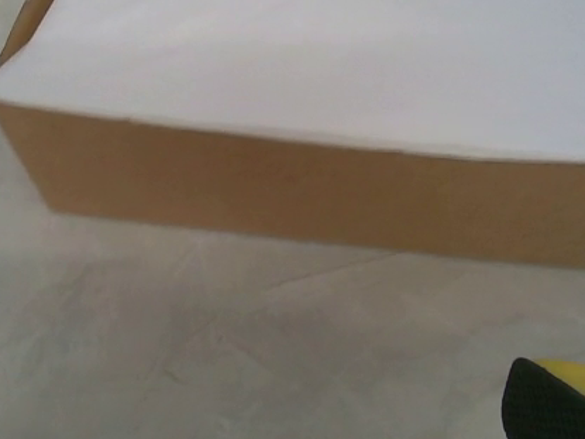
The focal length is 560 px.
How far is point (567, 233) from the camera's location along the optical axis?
167 mm

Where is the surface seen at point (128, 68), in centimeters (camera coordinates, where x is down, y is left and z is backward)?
(-4.0, 4.3, -14.1)

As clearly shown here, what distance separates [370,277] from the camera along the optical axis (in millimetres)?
181

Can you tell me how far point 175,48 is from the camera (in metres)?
0.146

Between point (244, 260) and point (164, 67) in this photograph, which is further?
point (244, 260)

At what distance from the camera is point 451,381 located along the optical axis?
166 millimetres

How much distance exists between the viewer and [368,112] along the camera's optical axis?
0.138 metres

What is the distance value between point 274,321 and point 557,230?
0.085 meters

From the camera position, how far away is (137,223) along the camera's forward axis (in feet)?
0.608

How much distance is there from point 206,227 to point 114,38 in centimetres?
6.8

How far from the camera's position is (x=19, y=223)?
0.184 meters

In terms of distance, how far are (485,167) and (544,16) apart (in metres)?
0.050

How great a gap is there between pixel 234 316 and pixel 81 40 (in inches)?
3.67

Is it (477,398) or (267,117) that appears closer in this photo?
(267,117)

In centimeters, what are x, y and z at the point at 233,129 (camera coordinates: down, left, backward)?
(-2.3, 1.5, -13.8)

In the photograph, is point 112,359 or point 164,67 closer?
point 164,67

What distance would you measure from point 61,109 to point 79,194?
4.2 cm

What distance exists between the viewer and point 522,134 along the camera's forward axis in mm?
138

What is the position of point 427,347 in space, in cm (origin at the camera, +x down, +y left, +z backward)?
(3.7, -3.9, -17.0)

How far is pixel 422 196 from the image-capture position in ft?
0.513

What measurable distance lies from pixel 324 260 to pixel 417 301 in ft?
0.101
